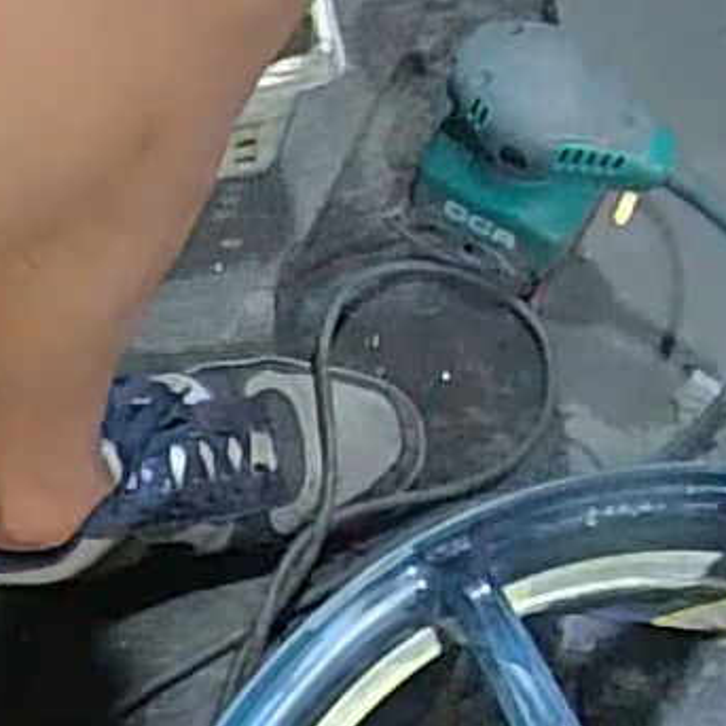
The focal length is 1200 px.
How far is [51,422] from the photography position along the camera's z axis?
0.474 metres

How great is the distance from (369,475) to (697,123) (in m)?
0.310

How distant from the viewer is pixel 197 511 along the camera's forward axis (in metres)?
0.574

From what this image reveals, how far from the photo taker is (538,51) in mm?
598

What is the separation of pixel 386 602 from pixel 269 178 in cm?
33.7

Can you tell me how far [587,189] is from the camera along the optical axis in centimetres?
62.2

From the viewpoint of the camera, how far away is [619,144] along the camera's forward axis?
590mm

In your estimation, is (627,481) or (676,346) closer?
(627,481)

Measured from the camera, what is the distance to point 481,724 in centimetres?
59.0

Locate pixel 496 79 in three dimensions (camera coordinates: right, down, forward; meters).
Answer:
(0.065, -0.139, 0.596)

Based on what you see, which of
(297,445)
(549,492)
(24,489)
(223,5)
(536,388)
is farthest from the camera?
(536,388)

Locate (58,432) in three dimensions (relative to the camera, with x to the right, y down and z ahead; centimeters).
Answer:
(-12.5, 2.9, 48.7)

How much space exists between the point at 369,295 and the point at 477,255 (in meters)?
0.065

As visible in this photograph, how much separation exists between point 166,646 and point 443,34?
39.7 cm

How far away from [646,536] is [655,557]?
0.049 feet

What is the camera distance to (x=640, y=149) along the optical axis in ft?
1.940

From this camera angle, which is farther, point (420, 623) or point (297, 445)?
point (297, 445)

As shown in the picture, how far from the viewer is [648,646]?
24.51 inches

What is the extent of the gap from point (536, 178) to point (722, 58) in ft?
0.676

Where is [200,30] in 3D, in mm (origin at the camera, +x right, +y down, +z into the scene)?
(-33, -67, 243)

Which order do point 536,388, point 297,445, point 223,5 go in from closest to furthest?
1. point 223,5
2. point 297,445
3. point 536,388

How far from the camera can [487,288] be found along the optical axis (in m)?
0.685

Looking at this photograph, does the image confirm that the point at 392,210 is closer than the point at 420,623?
No
